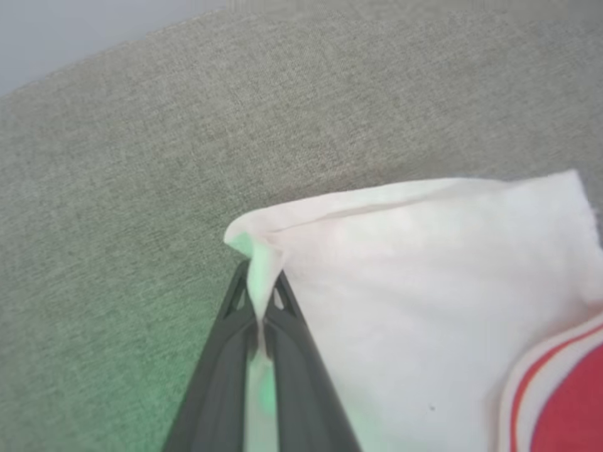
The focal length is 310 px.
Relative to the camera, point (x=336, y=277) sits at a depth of 11.9 centimeters.
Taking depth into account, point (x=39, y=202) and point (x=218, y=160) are 7.5 centimeters apart.
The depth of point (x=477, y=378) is 11.9 centimeters.
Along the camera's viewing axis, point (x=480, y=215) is 12.7 centimeters out.
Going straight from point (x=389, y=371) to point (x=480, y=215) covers 6.9 centimeters.
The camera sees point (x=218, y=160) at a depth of 12.7 centimeters.
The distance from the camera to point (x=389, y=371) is 11.5 centimeters.
